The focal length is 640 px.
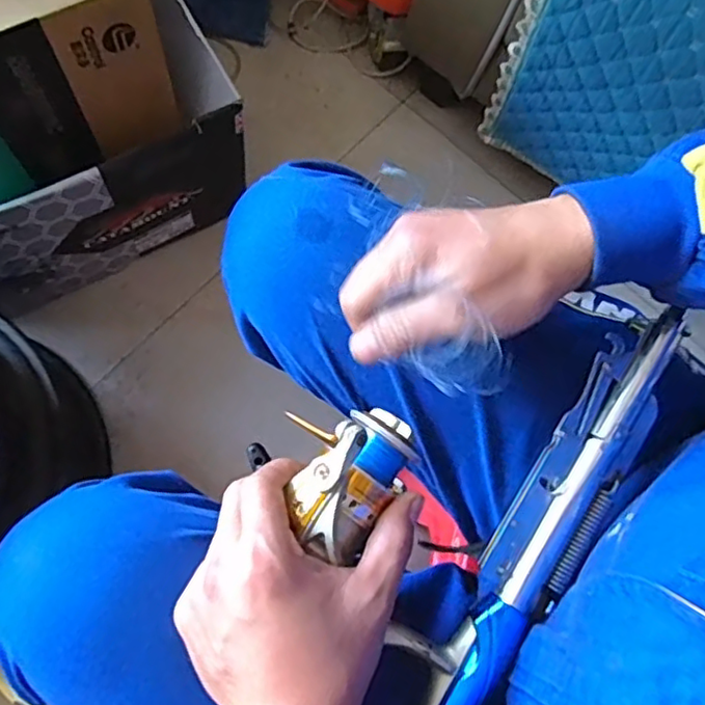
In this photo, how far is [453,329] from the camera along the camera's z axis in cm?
31.3

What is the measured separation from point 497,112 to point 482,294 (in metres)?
0.628

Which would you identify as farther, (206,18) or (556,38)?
(206,18)

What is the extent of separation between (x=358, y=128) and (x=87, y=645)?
32.78 inches

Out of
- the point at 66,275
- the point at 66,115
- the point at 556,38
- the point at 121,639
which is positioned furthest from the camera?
the point at 66,275

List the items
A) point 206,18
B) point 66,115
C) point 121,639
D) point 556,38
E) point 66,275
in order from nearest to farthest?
point 121,639
point 66,115
point 556,38
point 66,275
point 206,18

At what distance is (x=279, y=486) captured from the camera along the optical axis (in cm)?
31.4

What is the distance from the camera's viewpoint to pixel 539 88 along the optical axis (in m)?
0.757

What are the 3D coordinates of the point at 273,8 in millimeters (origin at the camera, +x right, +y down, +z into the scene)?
(-126, -549, 975)

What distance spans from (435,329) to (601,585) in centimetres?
12.5

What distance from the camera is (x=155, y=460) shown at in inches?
31.79

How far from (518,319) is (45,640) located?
280 mm

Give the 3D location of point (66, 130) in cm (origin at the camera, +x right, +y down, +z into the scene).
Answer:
(-28.8, -22.4, 60.6)

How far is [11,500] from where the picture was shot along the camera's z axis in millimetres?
608

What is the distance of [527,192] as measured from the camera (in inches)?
38.73

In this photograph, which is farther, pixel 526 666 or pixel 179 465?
pixel 179 465

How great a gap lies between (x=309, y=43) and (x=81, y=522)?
85.9 cm

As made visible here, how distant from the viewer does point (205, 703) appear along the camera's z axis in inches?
12.48

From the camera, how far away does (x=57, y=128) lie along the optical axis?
595 millimetres

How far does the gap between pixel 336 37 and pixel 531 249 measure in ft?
2.661

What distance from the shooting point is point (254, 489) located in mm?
307

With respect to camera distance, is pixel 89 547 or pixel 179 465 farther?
pixel 179 465

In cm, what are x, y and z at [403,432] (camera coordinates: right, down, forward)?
(2.6, 4.1, 34.5)
